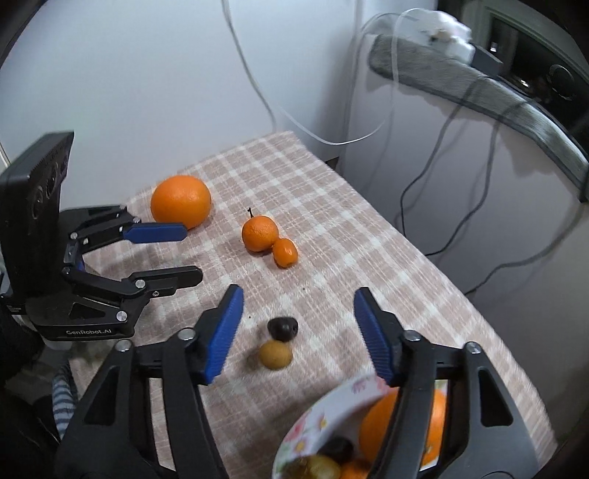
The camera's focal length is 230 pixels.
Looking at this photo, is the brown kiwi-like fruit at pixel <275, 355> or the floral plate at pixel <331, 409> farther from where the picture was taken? The brown kiwi-like fruit is farther.
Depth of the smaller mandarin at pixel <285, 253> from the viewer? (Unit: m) The smaller mandarin at pixel <285, 253> sits about 0.214 m away.
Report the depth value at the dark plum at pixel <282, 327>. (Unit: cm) Roughly 16.9 cm.
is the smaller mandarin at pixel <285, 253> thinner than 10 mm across No
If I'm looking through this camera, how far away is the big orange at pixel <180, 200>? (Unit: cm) The depth is 21.5 cm.
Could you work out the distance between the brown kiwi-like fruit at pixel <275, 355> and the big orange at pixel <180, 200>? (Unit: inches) Roughly 6.9 in.
